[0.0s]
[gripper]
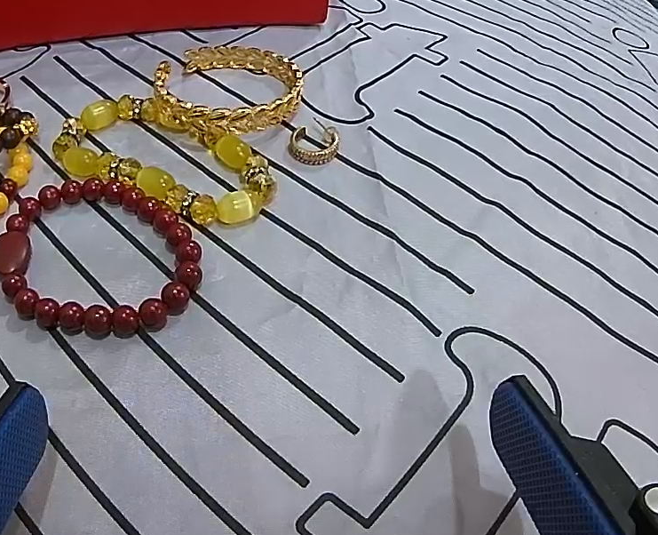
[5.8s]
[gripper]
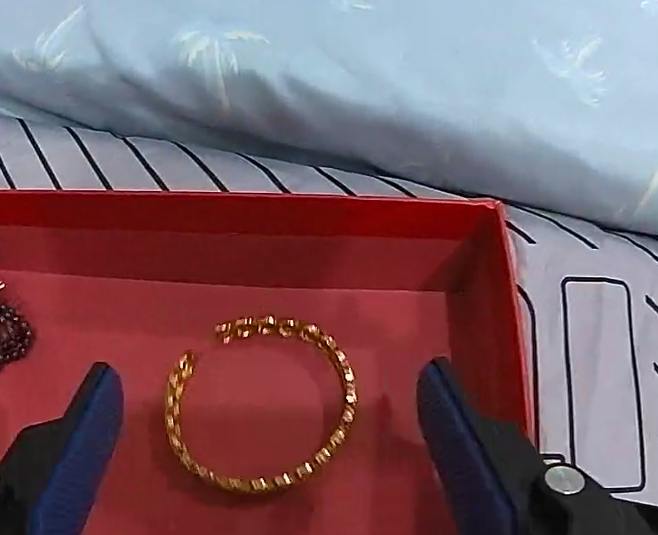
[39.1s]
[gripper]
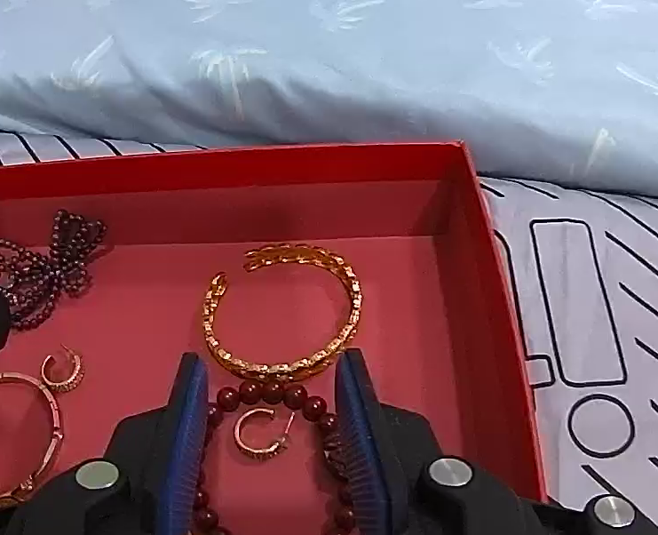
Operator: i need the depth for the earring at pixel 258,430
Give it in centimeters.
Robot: 17.4 cm.
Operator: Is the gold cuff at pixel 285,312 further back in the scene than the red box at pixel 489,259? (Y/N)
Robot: Y.
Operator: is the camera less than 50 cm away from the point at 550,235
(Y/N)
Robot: Y.
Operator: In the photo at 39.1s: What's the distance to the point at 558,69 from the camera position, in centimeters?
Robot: 24.9 cm.
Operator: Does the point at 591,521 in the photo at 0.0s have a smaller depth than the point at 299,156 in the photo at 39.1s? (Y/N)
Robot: Y.
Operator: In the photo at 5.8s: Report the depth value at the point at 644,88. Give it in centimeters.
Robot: 20.0 cm.
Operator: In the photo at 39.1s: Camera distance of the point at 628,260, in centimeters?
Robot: 21.0 cm.
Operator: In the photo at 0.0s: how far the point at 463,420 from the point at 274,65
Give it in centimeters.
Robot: 15.9 cm.
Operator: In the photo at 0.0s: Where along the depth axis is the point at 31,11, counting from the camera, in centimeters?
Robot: 20.6 cm.
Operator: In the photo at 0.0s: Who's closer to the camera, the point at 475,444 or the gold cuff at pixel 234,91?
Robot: The point at 475,444.
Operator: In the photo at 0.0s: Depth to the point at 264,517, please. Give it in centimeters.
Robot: 11.4 cm.
